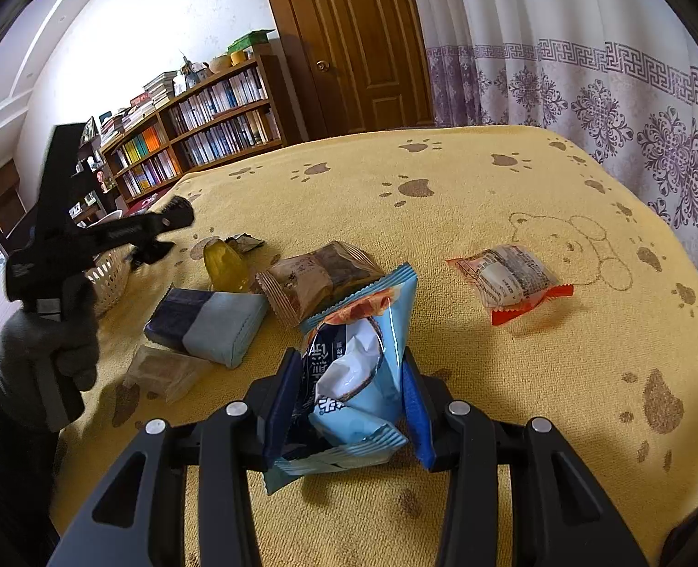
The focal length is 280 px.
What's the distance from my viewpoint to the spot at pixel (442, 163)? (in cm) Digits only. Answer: 31.7
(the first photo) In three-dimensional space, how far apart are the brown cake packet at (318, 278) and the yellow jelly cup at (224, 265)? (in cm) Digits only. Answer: 8.6
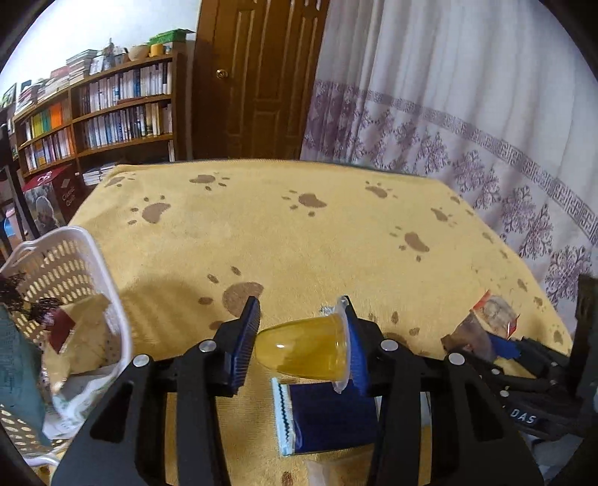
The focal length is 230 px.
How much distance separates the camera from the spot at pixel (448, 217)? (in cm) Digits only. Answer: 38.2
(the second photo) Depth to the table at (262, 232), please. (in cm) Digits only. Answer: 27.0
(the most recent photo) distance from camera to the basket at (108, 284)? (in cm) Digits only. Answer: 10.3
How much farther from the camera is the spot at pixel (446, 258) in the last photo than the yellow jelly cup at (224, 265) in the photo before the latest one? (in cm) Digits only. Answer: 7.4
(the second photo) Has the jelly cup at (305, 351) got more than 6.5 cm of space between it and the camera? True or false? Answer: true
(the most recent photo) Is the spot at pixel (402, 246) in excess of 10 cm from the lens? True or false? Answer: true
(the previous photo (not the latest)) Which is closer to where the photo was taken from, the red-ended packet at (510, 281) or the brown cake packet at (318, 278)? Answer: red-ended packet
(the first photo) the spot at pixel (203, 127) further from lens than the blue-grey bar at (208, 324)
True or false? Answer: true
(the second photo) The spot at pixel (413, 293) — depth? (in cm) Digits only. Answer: 22.9
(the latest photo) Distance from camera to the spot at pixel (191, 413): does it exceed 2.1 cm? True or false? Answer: true
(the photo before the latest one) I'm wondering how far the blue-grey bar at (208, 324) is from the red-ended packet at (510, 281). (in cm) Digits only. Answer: 19.3
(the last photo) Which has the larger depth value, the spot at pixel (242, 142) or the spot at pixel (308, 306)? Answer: spot at pixel (242, 142)
